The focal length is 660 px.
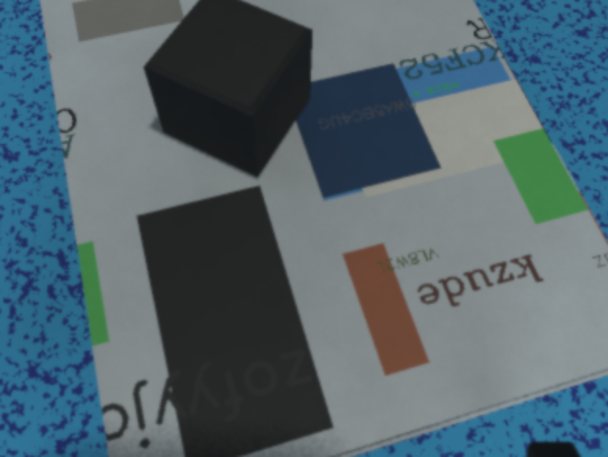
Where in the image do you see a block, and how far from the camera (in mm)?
(232, 80), 138 mm

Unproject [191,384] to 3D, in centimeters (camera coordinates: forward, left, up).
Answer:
(13.7, 2.3, -3.2)

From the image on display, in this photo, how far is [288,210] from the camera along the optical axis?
15.5cm

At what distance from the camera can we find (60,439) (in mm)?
144

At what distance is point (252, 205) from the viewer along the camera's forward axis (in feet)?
0.511

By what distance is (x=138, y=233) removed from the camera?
0.152 meters

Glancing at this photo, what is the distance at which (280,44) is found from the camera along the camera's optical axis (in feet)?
0.468

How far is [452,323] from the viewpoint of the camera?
0.144m

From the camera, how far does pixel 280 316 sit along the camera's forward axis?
5.67 inches

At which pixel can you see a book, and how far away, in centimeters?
[350, 224], 15.4 centimeters

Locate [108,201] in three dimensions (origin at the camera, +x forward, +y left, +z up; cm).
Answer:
(15.6, 4.6, 0.6)

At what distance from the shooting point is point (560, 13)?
0.201 meters
